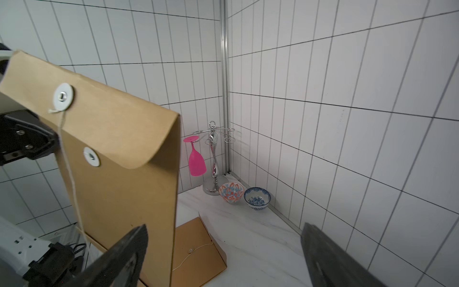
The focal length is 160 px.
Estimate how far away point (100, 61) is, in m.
0.594
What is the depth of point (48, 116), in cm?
15.4
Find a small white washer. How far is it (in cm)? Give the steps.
Location: (62, 98)
Edges: (63, 83), (63, 110)
Size in pixels = 110 - 83 = 27 px
True size: about 2.6 cm
Distance from the camera = focal length * true size / size in pixels = 160 * 2.6 / 27 = 15.4 cm
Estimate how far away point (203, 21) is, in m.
0.739
